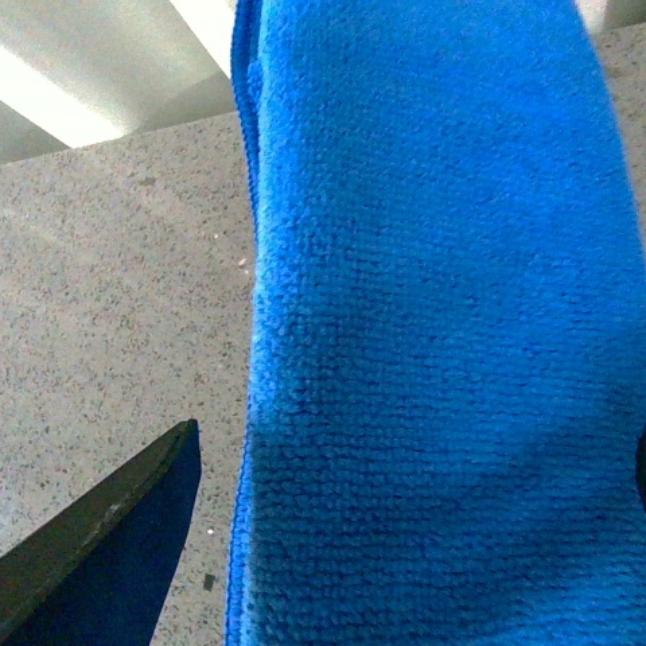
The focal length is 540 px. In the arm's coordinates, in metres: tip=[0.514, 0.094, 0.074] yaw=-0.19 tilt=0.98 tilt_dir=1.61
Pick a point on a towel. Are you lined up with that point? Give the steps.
Towel: at (444, 337)
Spot straight below the gripper: (409, 443)
Error right in the image ≈ 0.008 m
Error up in the image ≈ 0.022 m
Image right, in the arm's axes = (cos(yaw), sin(yaw)) = (cos(-0.19), sin(-0.19)) = (0.982, -0.189)
Image up, in the arm's axes = (-sin(yaw), cos(yaw)) = (0.189, 0.982)
Move = error right × image right + error up × image up = 0.008 × (0.982, -0.189) + 0.022 × (0.189, 0.982) = (0.012, 0.020) m
New position = tip + move = (0.514, 0.094) + (0.012, 0.020) = (0.526, 0.114) m
Length of the move = √(0.012² + 0.020²) = 0.023 m
Lined up (within 0.02 m)? 0.023 ≥ 0.02, so no
